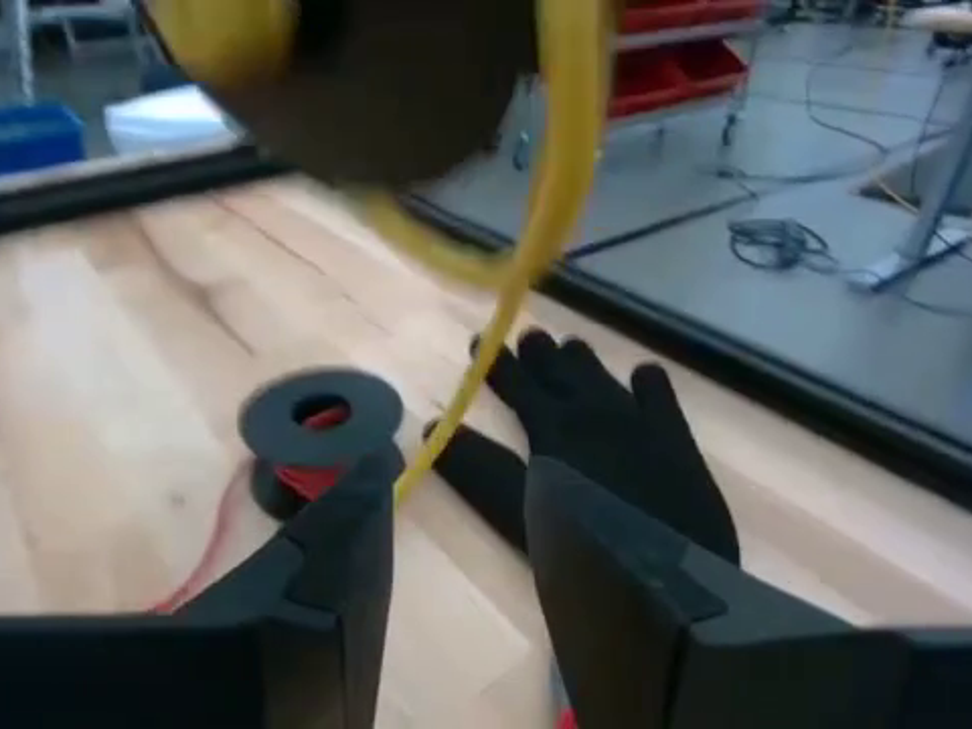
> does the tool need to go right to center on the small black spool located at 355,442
No.
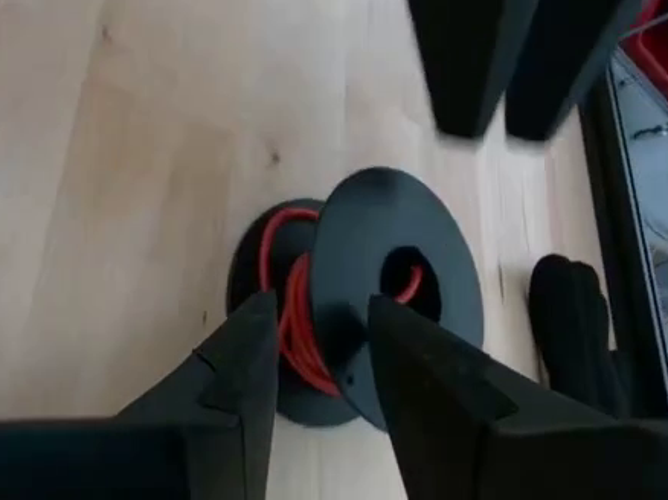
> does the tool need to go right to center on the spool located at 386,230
Yes.
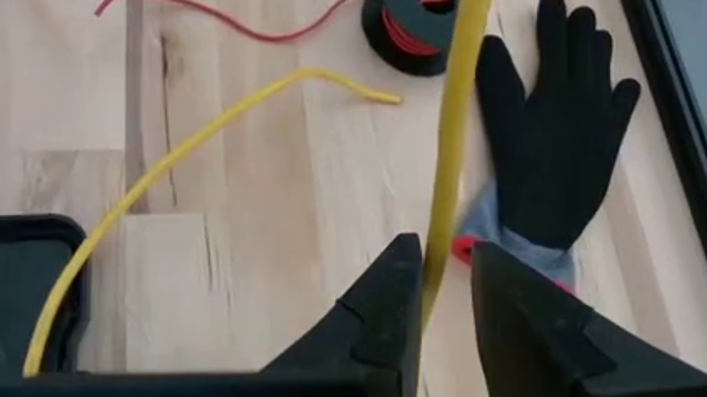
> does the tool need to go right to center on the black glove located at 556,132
Yes.
